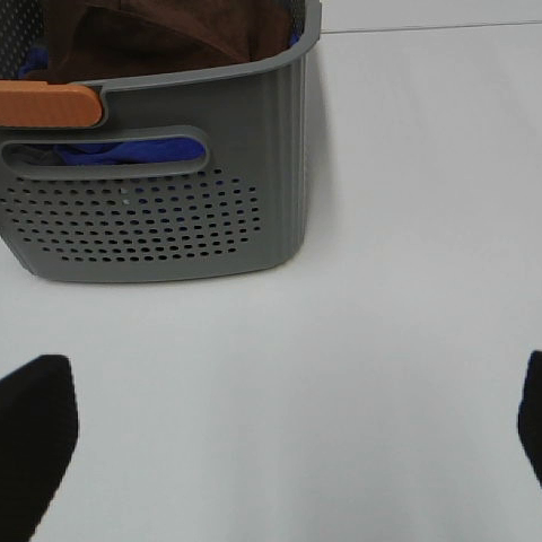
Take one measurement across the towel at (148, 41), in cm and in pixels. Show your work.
Real size ~ 21.3 cm
Endpoints: (46, 41), (289, 41)
Size in the image = 289 - 46 = 243 px
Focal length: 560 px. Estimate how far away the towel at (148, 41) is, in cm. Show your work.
Distance from the camera = focal length * real size / size in the image = 560 * 21.3 / 243 = 49.1 cm
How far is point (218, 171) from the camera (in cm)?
35.1
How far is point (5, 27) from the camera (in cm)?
47.4
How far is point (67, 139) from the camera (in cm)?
31.6
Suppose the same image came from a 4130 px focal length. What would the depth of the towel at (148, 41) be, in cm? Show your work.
Distance from the camera = focal length * real size / size in the image = 4130 * 21.3 / 243 = 362.0 cm
